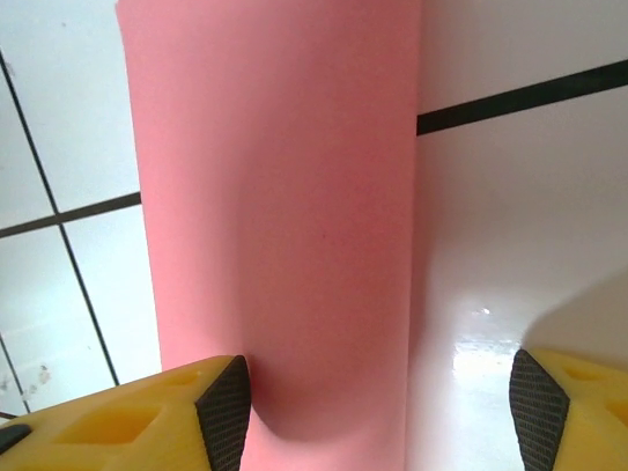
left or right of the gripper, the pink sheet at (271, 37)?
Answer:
It's left for the pink sheet at (271, 37).
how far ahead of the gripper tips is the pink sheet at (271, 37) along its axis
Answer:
26 mm.
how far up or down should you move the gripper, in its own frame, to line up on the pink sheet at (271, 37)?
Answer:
It's 62 mm up.
